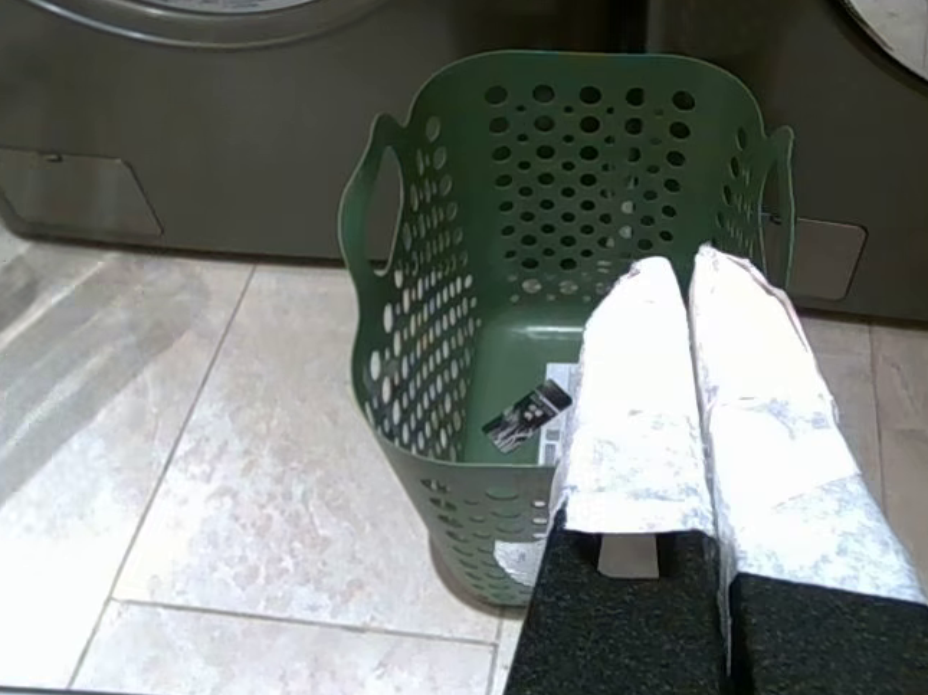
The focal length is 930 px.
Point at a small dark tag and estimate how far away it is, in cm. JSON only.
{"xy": [543, 403], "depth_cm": 93.8}
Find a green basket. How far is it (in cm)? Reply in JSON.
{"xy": [587, 163], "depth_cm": 85.2}
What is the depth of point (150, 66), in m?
0.82
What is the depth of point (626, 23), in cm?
80.7
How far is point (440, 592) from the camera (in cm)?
81.5
